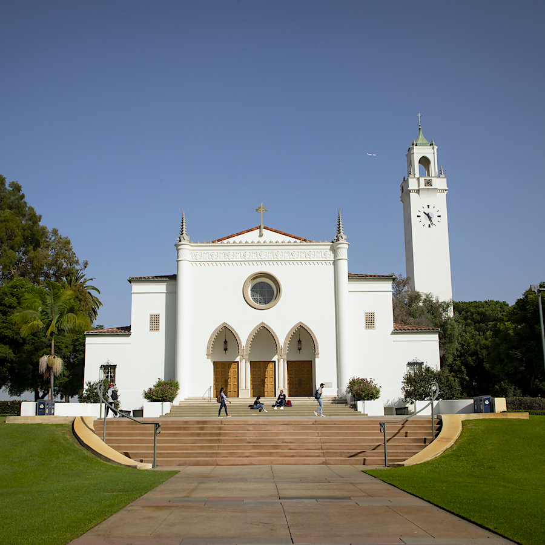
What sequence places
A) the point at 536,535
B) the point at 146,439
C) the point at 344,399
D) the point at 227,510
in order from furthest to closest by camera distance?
the point at 344,399
the point at 146,439
the point at 227,510
the point at 536,535

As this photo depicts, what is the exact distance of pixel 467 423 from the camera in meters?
20.1

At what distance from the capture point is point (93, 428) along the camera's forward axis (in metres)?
20.7

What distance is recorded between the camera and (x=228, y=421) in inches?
842

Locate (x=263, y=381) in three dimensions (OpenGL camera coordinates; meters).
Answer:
(-0.50, -6.23, -31.05)

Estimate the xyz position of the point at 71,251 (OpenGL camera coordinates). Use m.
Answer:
(-18.16, 1.88, -49.12)

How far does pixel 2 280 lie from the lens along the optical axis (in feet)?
146

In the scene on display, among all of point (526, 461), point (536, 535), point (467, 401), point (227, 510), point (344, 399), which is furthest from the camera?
point (344, 399)

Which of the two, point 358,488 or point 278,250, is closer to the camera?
point 358,488

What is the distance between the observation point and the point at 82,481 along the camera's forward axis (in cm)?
1363

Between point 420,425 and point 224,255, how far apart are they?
15514 millimetres

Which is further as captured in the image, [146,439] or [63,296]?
[63,296]

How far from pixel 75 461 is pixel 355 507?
1028 cm

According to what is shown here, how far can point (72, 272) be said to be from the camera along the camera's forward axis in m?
48.7

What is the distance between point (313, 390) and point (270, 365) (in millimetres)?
2859

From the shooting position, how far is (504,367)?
31594mm

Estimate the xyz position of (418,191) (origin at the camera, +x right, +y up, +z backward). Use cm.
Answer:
(1638, 909, -6125)

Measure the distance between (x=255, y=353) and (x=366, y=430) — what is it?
473 inches

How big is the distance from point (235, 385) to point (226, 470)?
14682mm

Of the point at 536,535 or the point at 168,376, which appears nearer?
the point at 536,535

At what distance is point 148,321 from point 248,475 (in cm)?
1789

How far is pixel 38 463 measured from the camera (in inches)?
630

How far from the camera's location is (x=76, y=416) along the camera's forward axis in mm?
21000
